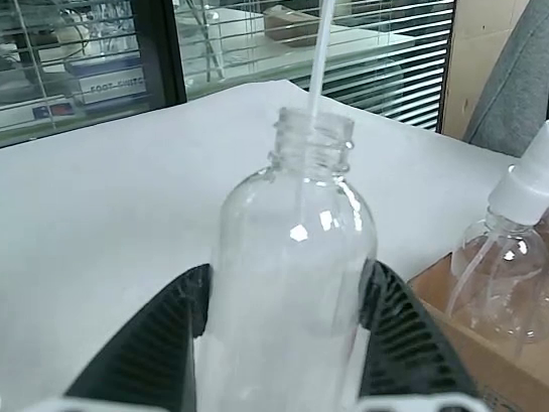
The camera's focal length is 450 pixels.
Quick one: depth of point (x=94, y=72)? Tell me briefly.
The z-distance from the camera to point (x=94, y=72) is 72.2 cm.
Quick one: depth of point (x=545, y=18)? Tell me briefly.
The z-distance from the camera to point (x=545, y=18) is 49.7 cm.
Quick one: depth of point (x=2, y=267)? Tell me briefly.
The z-distance from the camera to point (x=2, y=267) is 36.2 cm.
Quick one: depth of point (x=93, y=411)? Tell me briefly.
The z-distance from the camera to point (x=93, y=411) is 7.5 cm.
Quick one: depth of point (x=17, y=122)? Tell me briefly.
The z-distance from the camera to point (x=17, y=122) is 70.4 cm.
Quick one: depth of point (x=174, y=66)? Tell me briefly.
The z-distance from the camera to point (x=174, y=66) is 74.0 cm.
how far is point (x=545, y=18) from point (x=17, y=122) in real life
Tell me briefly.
As the crow flies, point (x=17, y=122) to point (x=545, y=18) is 72.5 cm.
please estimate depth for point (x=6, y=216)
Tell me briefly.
In this image, the depth of point (x=6, y=216) is roughly 42.7 cm.
